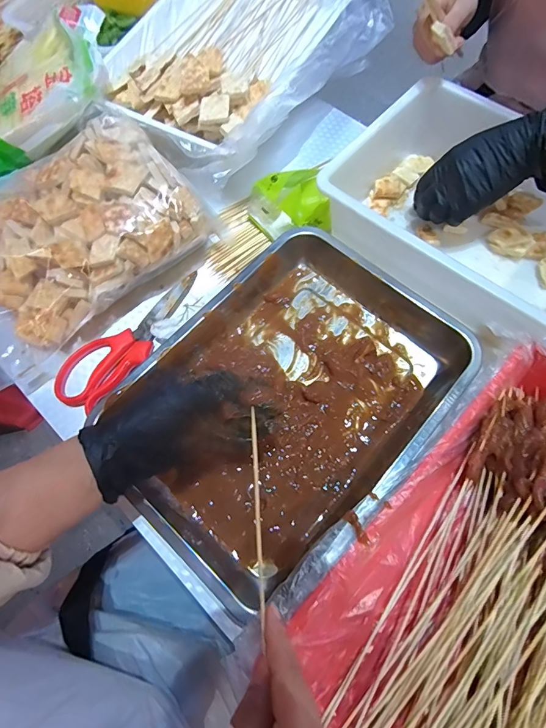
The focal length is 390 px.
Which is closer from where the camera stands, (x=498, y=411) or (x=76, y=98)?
(x=498, y=411)

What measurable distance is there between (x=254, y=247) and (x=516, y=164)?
0.30 meters

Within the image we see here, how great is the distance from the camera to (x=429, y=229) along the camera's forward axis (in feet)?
1.64

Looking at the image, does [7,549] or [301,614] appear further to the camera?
[301,614]

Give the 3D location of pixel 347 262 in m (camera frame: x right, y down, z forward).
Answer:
(0.090, -0.121, 0.462)

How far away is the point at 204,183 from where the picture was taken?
1.586 ft

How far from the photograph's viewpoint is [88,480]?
11.31 inches

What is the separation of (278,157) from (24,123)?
351 mm

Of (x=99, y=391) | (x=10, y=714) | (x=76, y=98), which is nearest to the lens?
(x=10, y=714)

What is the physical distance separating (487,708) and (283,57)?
81.1cm

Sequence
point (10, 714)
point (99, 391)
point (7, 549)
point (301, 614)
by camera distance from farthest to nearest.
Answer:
point (99, 391)
point (301, 614)
point (7, 549)
point (10, 714)

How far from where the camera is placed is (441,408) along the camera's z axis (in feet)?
1.25

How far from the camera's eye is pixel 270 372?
1.447 ft

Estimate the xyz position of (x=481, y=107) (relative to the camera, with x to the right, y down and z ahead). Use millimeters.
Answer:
(282, -346, 522)

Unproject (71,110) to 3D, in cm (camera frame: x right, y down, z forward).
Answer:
(-26.5, -33.3, 50.8)

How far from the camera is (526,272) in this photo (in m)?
0.49

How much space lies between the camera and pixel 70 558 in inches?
18.46

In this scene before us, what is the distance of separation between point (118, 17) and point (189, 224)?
514 mm

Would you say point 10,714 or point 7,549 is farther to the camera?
point 7,549

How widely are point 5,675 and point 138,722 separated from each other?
0.09m

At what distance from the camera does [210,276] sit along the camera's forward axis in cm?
49.6

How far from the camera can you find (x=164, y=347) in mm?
408

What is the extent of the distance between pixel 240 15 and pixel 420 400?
2.158 feet
